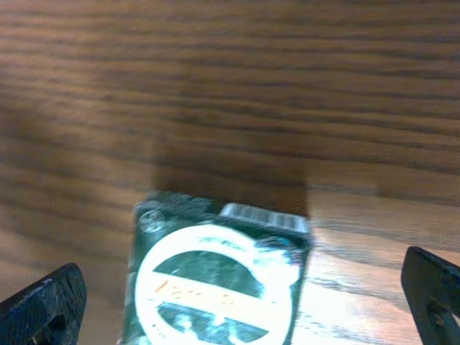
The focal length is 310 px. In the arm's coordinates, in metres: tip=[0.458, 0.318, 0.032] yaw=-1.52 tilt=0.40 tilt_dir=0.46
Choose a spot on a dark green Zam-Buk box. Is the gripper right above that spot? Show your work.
Dark green Zam-Buk box: pixel (219, 254)
Going straight down, the gripper lands at: (238, 274)
Error right in the image ≈ -0.007 m
Error up in the image ≈ 0.007 m
Image right, in the arm's axes = (cos(yaw), sin(yaw)) = (cos(-1.52), sin(-1.52)) = (0.051, -0.999)
Image up, in the arm's axes = (-sin(yaw), cos(yaw)) = (0.999, 0.051)
Move = error right × image right + error up × image up = -0.007 × (0.051, -0.999) + 0.007 × (0.999, 0.051) = (0.007, 0.007) m
New position = tip + move = (0.458, 0.318) + (0.007, 0.007) = (0.465, 0.325) m
Distance to move = √(0.007² + 0.007²) = 0.010 m
Lined up (within 0.02 m)? 0.010 < 0.02, so yes
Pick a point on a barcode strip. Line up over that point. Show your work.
Barcode strip: pixel (249, 214)
Going straight down, the gripper lands at: (238, 274)
Error right in the image ≈ 0.002 m
Error up in the image ≈ 0.018 m
Image right, in the arm's axes = (cos(yaw), sin(yaw)) = (cos(-1.52), sin(-1.52)) = (0.051, -0.999)
Image up, in the arm's axes = (-sin(yaw), cos(yaw)) = (0.999, 0.051)
Move = error right × image right + error up × image up = 0.002 × (0.051, -0.999) + 0.018 × (0.999, 0.051) = (0.018, -0.001) m
New position = tip + move = (0.458, 0.318) + (0.018, -0.001) = (0.476, 0.317) m
Distance to move = √(0.018² + (-0.001)²) = 0.018 m
Lined up before moving (within 0.02 m)? 0.018 < 0.02, so yes
